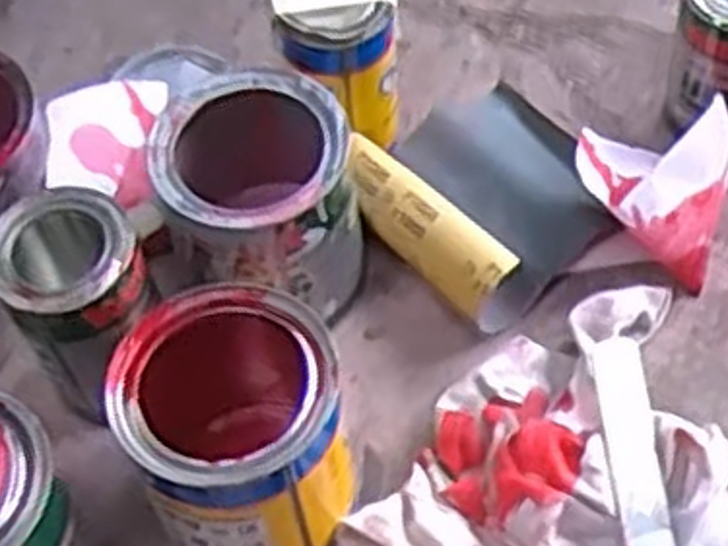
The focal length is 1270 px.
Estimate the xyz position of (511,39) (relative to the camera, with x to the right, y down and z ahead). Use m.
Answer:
(0.101, -0.159, 0.862)

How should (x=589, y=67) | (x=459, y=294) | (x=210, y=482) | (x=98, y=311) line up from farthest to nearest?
(x=589, y=67)
(x=459, y=294)
(x=98, y=311)
(x=210, y=482)

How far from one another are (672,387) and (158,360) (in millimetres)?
290

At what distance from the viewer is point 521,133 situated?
0.807 metres

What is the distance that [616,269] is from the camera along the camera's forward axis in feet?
2.461

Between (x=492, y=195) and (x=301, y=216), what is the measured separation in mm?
163

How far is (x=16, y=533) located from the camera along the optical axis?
1.823 ft

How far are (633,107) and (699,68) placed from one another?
0.278 feet

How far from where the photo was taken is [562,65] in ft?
2.783

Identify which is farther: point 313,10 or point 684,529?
point 313,10

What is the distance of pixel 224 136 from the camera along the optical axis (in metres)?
0.703

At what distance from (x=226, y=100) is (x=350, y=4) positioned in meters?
0.089

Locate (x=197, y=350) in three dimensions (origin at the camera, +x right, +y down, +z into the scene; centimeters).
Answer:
(-7.9, 3.7, 61.9)

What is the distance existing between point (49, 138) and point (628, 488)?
371mm

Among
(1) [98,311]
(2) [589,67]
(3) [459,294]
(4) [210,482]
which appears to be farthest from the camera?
(2) [589,67]

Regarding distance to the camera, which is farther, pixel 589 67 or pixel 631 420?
pixel 589 67

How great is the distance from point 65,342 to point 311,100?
179 mm

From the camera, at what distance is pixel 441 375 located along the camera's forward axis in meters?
0.718

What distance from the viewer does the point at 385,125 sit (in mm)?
787

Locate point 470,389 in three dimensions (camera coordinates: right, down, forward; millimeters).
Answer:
(58, 63, 686)

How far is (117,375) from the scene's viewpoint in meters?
0.595

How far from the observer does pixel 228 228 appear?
646 millimetres
